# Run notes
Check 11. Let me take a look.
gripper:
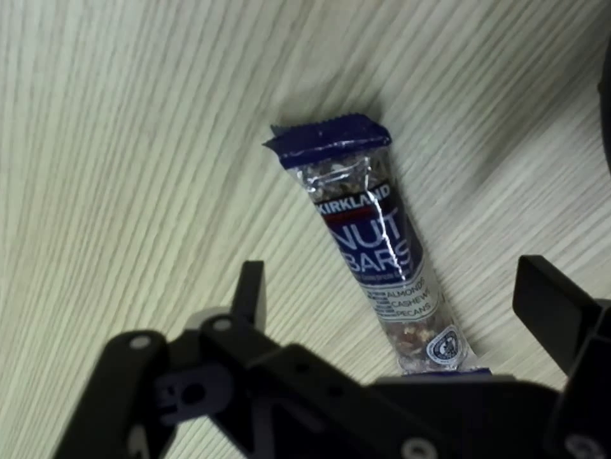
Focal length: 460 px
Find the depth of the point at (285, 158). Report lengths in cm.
Roughly 17.4 cm from the viewpoint.
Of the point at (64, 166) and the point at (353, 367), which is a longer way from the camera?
I'd go with the point at (353, 367).
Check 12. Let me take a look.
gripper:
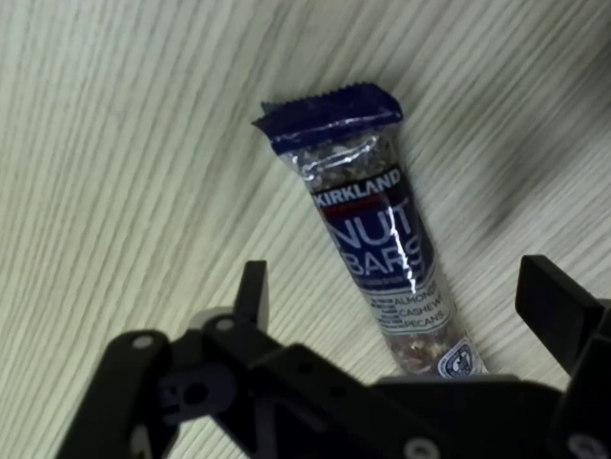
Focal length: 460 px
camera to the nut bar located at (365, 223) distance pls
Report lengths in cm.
15.5 cm.
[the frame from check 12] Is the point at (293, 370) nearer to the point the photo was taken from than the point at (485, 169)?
Yes
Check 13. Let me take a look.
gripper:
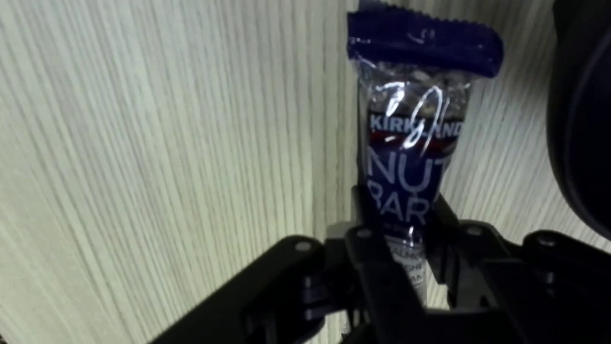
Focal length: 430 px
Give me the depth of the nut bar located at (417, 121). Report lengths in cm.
That's 13.0 cm.
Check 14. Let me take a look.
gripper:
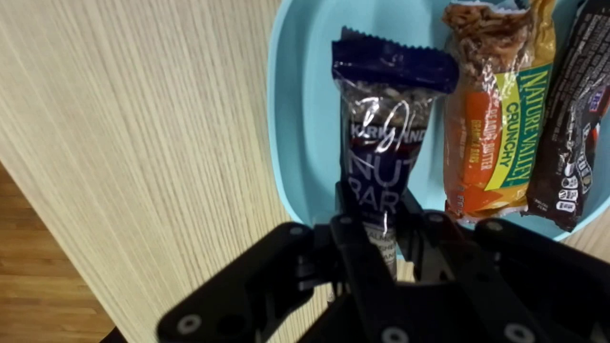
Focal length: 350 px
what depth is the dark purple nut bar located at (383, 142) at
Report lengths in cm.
I'd estimate 13.5 cm.
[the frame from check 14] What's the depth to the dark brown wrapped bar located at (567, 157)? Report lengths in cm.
Around 17.0 cm.
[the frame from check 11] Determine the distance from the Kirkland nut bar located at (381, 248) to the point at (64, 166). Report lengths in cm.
~14.2 cm
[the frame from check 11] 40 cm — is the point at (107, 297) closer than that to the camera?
Yes
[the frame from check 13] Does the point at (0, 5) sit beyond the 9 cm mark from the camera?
Yes
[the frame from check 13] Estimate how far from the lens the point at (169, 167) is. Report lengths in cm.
21.8 cm or so.
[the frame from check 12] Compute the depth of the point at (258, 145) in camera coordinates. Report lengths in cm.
Roughly 16.7 cm.
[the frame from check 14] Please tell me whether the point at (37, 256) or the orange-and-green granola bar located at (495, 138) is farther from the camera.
The point at (37, 256) is deeper.
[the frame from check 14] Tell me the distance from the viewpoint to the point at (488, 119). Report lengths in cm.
It's 16.0 cm away.
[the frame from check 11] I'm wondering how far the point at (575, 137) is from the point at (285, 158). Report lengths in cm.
10.8 cm
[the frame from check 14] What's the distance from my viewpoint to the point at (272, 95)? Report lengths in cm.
Roughly 16.1 cm.
